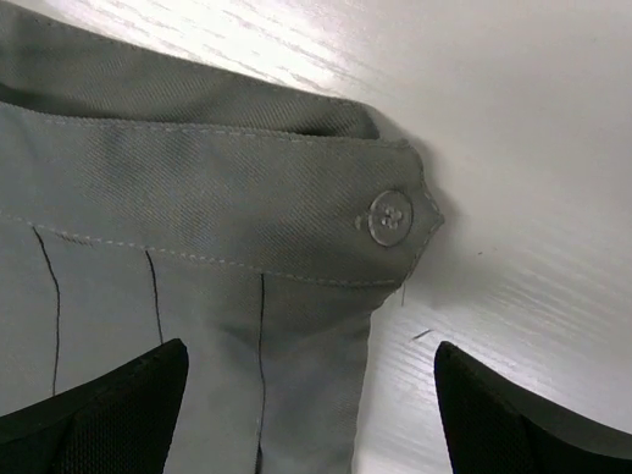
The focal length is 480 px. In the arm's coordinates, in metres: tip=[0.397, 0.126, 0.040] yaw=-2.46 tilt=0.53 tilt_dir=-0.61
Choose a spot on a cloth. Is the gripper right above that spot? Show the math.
Cloth: pixel (131, 198)
Going straight down, the gripper lands at: (316, 334)
Offset right in the picture ~ -0.052 m
Offset up in the picture ~ 0.047 m
Picture right, in the arm's axes = (cos(yaw), sin(yaw)) = (cos(-2.46), sin(-2.46)) = (-0.777, -0.630)
Picture up, in the arm's axes = (-sin(yaw), cos(yaw)) = (0.630, -0.777)
Move = offset right * picture right + offset up * picture up = -0.052 * (-0.777, -0.630) + 0.047 * (0.630, -0.777) = (0.070, -0.004) m
Goal = tip + move = (0.397, 0.126) + (0.070, -0.004) = (0.467, 0.122) m
Distance to move = sqrt(0.070**2 + (-0.004)**2) = 0.070 m
Lined up (within 0.02 m)? 0.070 >= 0.02, so no
